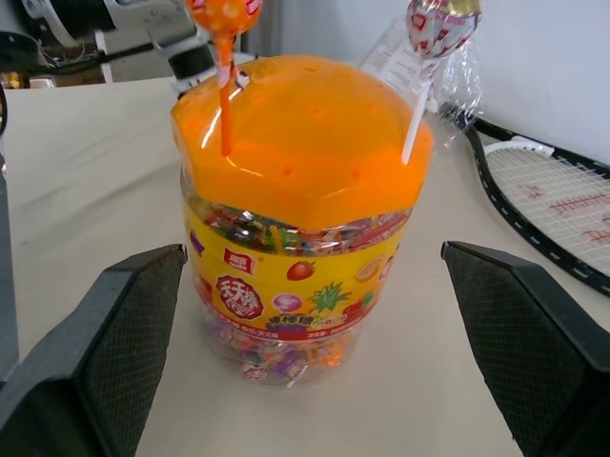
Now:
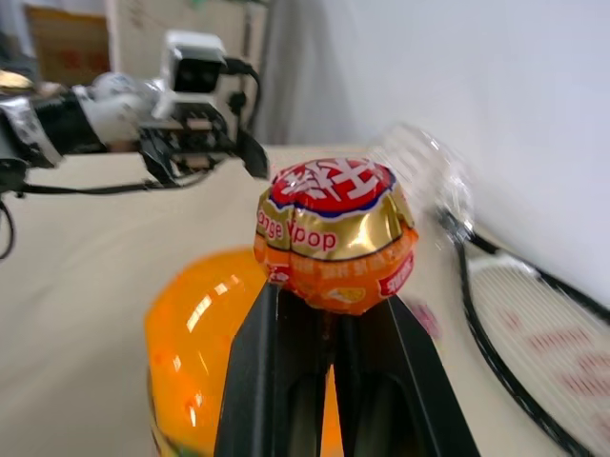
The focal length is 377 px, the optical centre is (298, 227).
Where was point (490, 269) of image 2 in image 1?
[504, 150]
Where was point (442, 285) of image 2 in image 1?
[459, 168]
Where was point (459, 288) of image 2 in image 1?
[476, 170]
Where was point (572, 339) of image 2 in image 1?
[595, 203]
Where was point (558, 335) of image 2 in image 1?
[580, 200]
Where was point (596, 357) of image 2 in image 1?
out of view
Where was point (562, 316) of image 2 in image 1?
[583, 185]
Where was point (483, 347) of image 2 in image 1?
[507, 212]
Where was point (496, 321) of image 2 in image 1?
[517, 192]
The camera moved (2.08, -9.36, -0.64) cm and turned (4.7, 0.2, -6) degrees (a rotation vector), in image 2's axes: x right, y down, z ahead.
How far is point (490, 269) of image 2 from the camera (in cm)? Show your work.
Same point in image 1: (504, 150)
Lens distortion: small
Without the rotation = (504, 150) rotated by (-4.7, -0.2, 6) degrees = (505, 203)
Disparity in y = 203 − 269 = -66 px
Pixels from centre = 203 − 227 = -24 px
Depth = (focal length × move down − pixels from centre × move ahead) / disparity = (377 × (-9.36) − (-24) × (-0.64)) / (-66) = (-3528.72 − 15.36) / (-66) = -3544.08 / (-66) = 53.7 cm
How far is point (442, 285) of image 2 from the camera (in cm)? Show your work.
Same point in image 1: (459, 168)
Lens distortion: small
Without the rotation = (459, 168) rotated by (-4.7, -0.2, 6) degrees = (460, 216)
Disparity in y = 216 − 285 = -69 px
Pixels from centre = 216 − 227 = -11 px
Depth = (focal length × move down − pixels from centre × move ahead) / disparity = (377 × (-9.36) − (-11) × (-0.64)) / (-69) = (-3528.72 − 7.04) / (-69) = -3535.76 / (-69) = 51.2 cm
